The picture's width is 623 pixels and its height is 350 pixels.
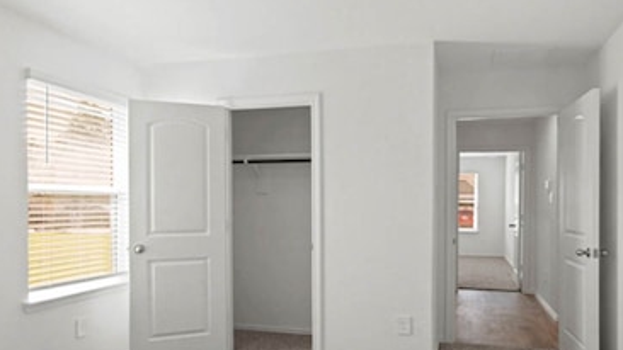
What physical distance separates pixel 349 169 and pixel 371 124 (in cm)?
36

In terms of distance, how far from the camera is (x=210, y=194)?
153 inches

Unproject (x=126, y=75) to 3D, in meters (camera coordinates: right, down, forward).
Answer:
(-1.52, -0.81, 4.12)

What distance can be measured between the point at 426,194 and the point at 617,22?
1.61m

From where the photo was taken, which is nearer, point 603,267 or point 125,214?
point 603,267

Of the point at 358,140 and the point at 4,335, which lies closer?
the point at 4,335

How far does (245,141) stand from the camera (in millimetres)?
4830

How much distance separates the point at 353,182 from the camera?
3651mm

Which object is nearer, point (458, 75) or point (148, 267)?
point (148, 267)

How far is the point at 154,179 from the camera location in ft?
12.2

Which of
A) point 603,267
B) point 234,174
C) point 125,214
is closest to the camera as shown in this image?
point 603,267

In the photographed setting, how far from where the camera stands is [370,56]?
3658mm

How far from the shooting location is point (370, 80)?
3649 millimetres

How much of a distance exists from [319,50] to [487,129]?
3.78 metres

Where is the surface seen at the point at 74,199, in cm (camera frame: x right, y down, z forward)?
(-175, 19, 363)

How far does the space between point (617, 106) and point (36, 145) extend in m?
3.81

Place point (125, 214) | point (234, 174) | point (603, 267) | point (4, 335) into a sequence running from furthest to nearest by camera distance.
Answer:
point (234, 174)
point (125, 214)
point (603, 267)
point (4, 335)

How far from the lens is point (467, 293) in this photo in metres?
6.92

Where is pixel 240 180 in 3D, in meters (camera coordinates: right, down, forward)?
(-0.70, 0.07, 4.86)

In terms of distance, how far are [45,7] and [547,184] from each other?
5.28m

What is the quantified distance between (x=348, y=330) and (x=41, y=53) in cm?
284

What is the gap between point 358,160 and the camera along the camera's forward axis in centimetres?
365

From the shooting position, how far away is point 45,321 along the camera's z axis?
3.16m
